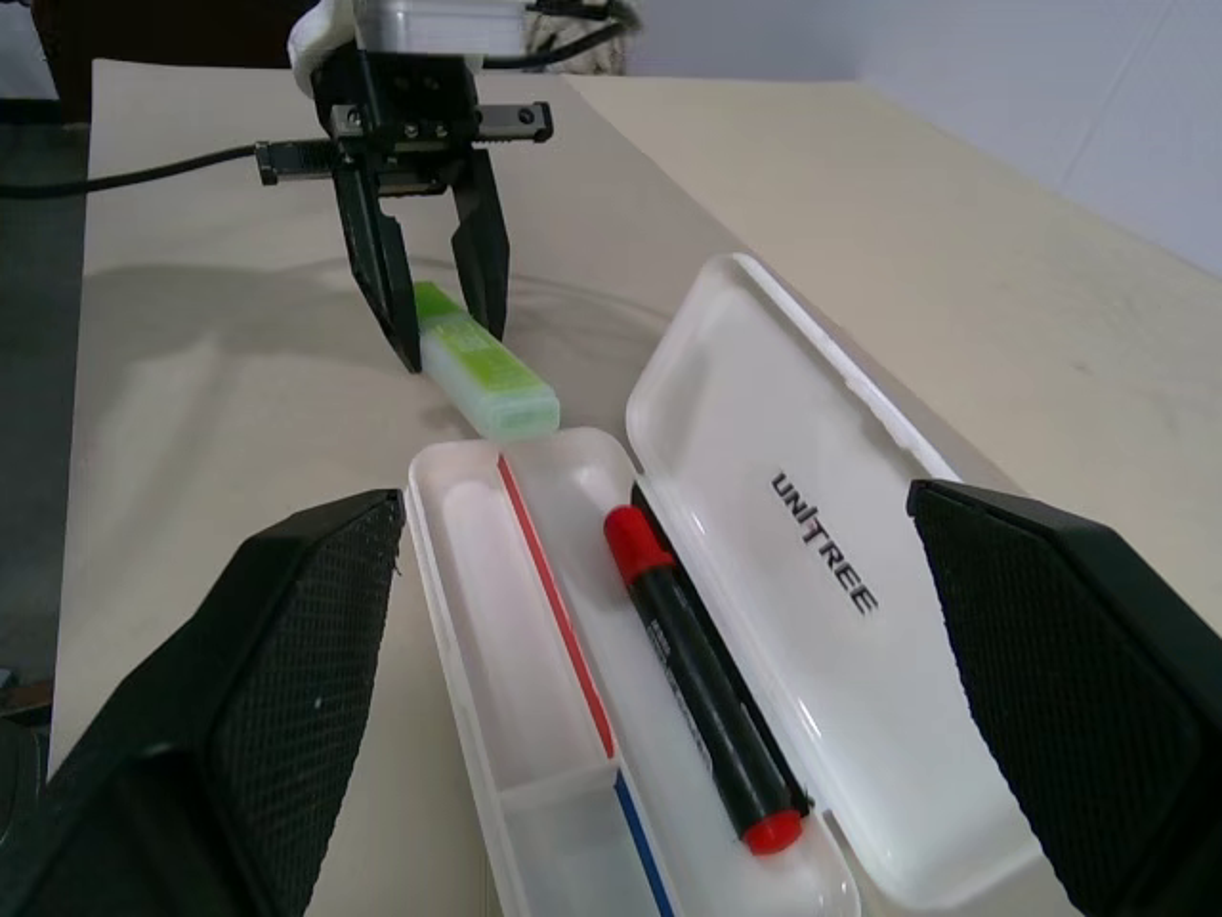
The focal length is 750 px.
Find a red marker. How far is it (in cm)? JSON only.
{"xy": [745, 772], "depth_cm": 20.5}
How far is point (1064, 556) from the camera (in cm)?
7.1
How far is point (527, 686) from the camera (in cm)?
23.8
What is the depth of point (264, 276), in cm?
37.7
